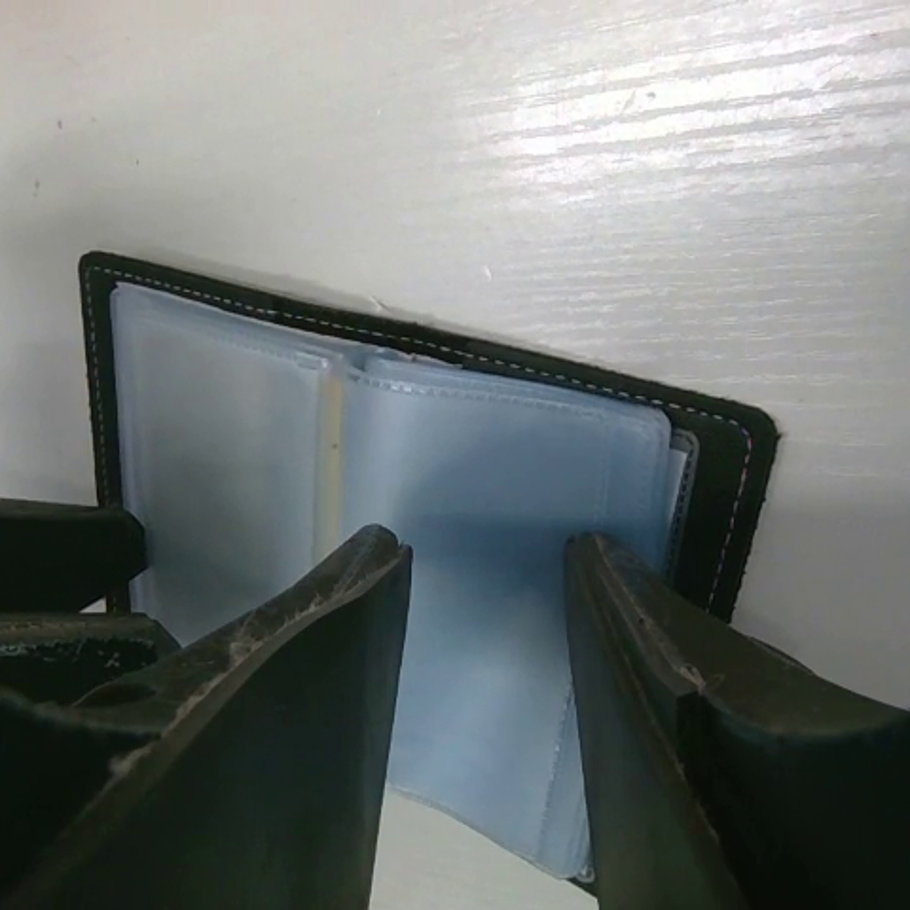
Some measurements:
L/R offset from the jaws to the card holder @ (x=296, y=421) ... Left 4.0 cm.
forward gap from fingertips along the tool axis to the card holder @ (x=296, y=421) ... 3.2 cm.
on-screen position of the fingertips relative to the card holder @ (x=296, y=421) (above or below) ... Below.
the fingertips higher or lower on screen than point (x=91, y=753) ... Higher.
